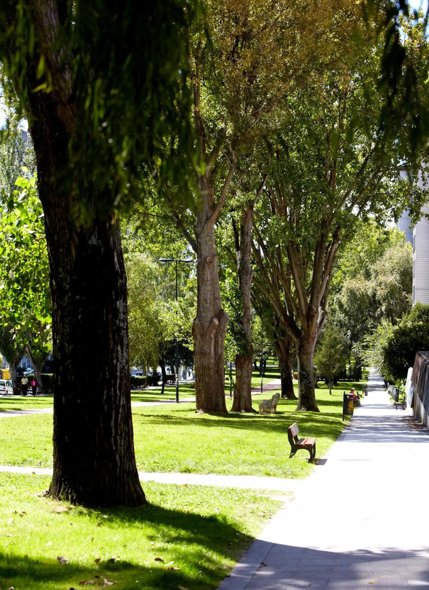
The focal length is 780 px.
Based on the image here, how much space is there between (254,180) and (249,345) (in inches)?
290

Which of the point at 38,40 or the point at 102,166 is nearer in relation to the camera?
the point at 102,166

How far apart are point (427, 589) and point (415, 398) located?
3044 centimetres

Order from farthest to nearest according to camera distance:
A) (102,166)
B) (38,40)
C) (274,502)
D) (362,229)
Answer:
(362,229) → (274,502) → (38,40) → (102,166)

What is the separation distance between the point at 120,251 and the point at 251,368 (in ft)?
73.7

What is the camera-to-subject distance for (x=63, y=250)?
9.11 meters

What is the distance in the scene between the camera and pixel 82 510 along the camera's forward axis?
8938 millimetres

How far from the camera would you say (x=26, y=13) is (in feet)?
14.9

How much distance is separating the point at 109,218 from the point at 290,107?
22.4 meters

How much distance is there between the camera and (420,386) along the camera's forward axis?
1273 inches

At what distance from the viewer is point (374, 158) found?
92.9ft

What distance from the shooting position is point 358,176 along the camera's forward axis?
1179 inches

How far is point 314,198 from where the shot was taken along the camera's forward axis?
28391 mm

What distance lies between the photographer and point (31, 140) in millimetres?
9055

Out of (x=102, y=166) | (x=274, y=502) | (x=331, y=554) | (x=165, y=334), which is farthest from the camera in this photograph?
(x=165, y=334)

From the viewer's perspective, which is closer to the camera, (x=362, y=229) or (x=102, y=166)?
(x=102, y=166)

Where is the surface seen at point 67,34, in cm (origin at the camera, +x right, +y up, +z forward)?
(-89, 158, 470)

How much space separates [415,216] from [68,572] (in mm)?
26629

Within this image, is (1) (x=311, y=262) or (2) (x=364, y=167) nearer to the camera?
(2) (x=364, y=167)

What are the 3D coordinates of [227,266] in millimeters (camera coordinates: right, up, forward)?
(636, 1444, 38969)

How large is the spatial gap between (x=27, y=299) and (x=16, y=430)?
4150mm

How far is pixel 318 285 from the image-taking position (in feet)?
106

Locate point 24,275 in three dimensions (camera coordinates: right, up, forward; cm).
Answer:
(-474, 48, 1936)
